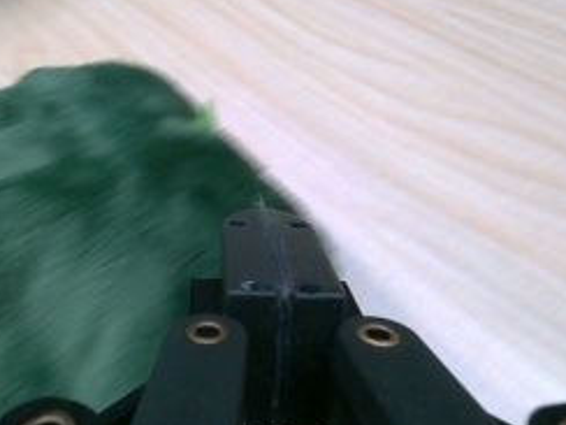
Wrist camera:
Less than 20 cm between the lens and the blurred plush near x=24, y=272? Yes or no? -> Yes.
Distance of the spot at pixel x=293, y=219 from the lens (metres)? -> 0.108 m from the camera.
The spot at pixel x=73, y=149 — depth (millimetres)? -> 134 mm or so.
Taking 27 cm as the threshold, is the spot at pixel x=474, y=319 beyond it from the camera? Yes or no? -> No.
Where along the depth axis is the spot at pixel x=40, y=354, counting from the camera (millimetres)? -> 102 mm from the camera.
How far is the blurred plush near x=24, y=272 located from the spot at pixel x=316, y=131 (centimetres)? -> 15.6 cm or so.
